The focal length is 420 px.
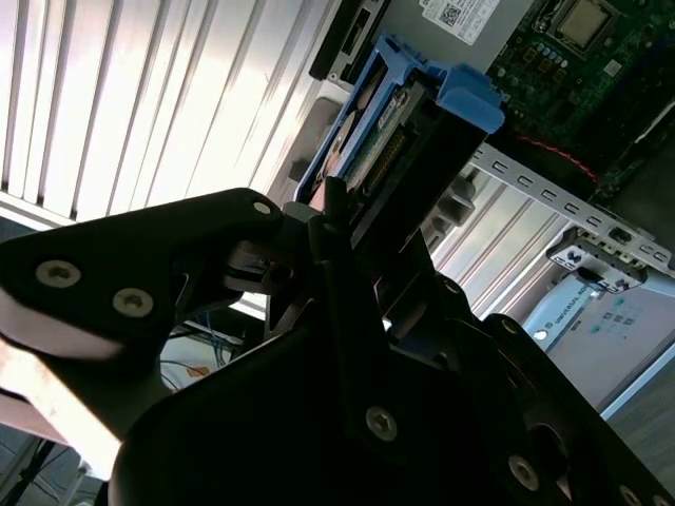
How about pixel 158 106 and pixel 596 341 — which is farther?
pixel 596 341

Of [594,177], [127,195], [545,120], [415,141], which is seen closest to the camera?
[415,141]

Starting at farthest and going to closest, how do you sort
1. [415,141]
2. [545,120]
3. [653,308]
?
1. [653,308]
2. [545,120]
3. [415,141]

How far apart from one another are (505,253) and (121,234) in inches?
20.06

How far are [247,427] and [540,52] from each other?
17.18 inches

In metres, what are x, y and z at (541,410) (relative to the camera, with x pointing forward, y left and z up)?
(0.099, -0.049, -0.038)

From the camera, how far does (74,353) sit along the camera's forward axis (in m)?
0.07

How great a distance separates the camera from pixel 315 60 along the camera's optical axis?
25.6 cm

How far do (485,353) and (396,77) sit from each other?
108 mm

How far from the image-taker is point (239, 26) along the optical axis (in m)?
0.40

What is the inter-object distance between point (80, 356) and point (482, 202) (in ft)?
1.56

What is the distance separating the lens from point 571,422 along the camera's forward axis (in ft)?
0.31

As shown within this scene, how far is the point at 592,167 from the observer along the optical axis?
0.39m

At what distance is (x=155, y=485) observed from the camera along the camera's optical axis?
51mm

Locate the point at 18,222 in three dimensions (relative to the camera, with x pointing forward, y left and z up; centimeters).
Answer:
(55.4, 42.6, 3.7)

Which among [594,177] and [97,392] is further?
[594,177]

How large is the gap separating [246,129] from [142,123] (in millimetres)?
112

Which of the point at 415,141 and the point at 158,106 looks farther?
the point at 158,106

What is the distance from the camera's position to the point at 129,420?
0.06 m

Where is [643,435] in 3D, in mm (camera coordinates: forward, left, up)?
(2100, -1564, -944)

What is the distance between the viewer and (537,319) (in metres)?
0.53

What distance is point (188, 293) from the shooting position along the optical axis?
95 mm

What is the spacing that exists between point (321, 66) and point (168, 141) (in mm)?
265
